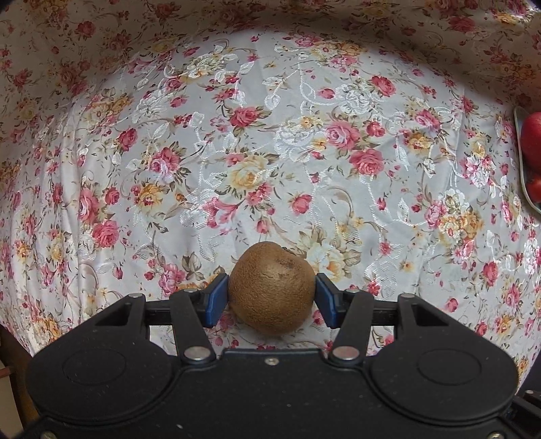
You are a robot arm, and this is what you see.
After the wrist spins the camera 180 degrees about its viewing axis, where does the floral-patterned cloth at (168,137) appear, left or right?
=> right
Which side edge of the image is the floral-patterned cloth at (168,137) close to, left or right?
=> left
